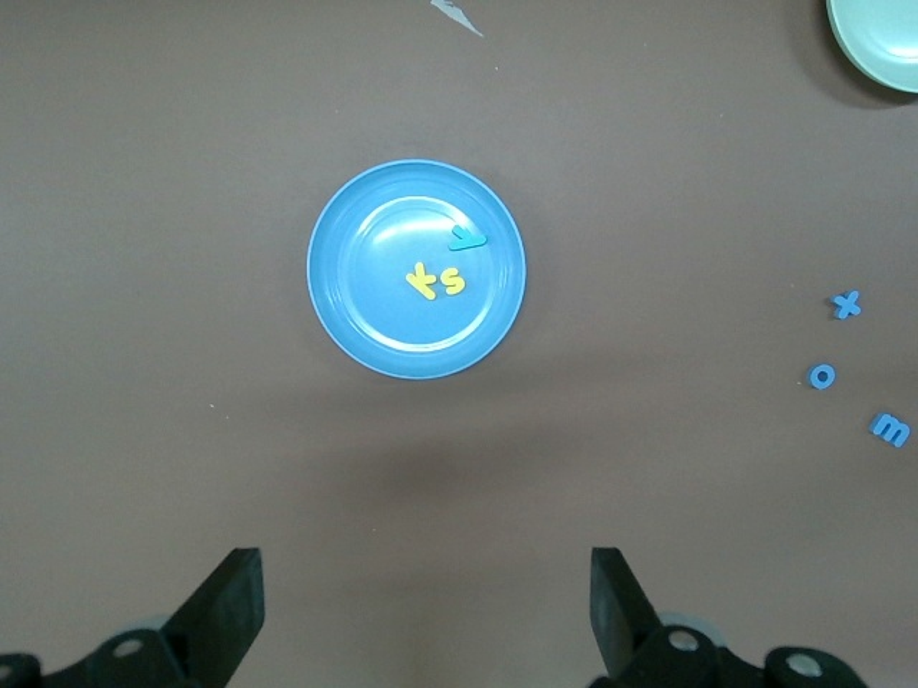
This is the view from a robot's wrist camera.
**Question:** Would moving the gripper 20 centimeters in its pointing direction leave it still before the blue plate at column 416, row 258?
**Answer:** yes

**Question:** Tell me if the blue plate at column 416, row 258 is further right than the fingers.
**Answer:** no

